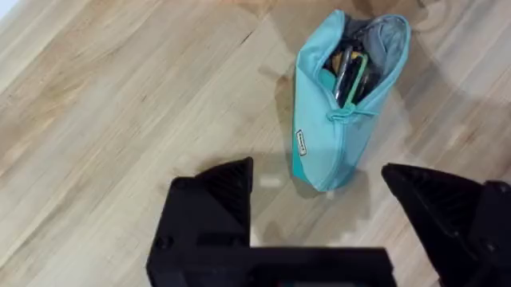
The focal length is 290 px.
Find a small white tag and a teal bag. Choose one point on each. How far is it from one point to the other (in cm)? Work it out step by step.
Small white tag: pixel (302, 150), depth ≈ 36.9 cm
Teal bag: pixel (332, 128), depth ≈ 32.7 cm
Offset across the image ≈ 3.7 cm
Depth offset = 36.9 - 32.7 = 4.2 cm
Total distance = sqrt(offset across the image^2 + depth offset^2) = sqrt(3.7^2 + 4.2^2) = 5.6 cm
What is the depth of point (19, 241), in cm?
41.0
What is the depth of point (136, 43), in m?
0.44
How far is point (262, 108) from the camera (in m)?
0.42
